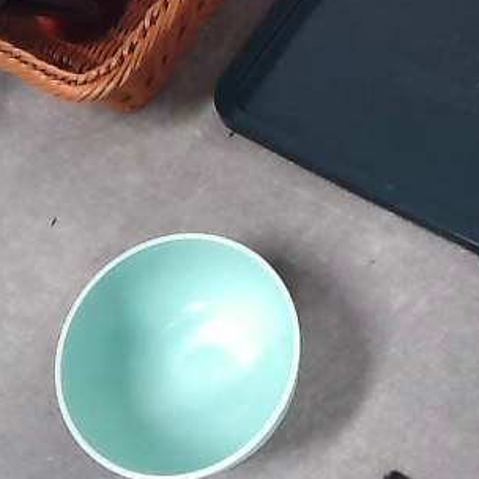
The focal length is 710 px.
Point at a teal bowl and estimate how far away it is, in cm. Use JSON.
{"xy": [177, 353], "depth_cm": 37.8}
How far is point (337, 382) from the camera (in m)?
0.354
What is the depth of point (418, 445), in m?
0.330
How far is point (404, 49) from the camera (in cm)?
39.6
